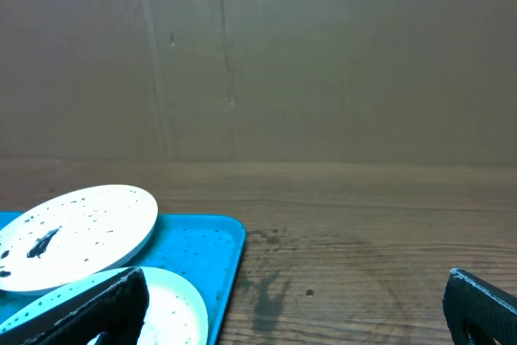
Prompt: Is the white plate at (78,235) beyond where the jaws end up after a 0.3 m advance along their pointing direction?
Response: nope

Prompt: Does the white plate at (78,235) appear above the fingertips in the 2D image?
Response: yep

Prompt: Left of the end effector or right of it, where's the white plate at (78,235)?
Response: left

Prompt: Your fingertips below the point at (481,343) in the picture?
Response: nope

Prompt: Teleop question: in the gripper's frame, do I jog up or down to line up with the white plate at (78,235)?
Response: down

